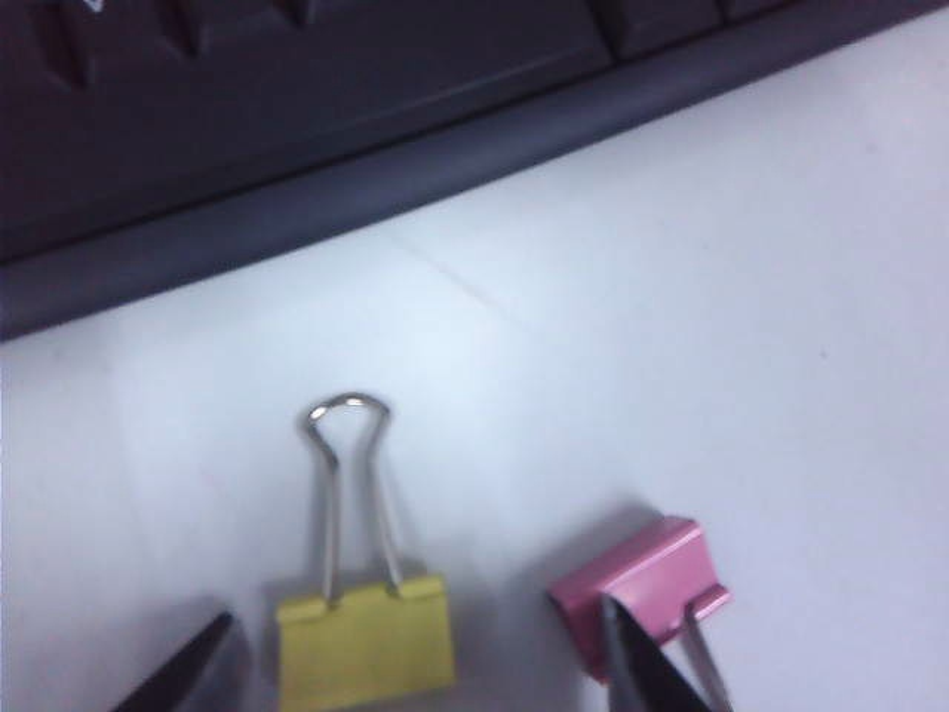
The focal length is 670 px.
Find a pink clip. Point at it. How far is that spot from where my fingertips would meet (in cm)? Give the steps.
Where the fingertips would meet: at (421, 627), depth ≈ 9.5 cm
Pink clip: at (660, 571), depth ≈ 10.2 cm
Forward = object depth - fingertip depth = 10.2 - 9.5 = 0.7 cm
Right of the fingertips ≈ 3.6 cm
Down from the fingertips ≈ -0.5 cm
Total distance = √(forward² + right² + down²) = √(0.7² + 3.6² + (-0.5)²) = 3.7 cm
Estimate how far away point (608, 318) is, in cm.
11.9
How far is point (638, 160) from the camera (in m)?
0.128
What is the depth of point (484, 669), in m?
0.102
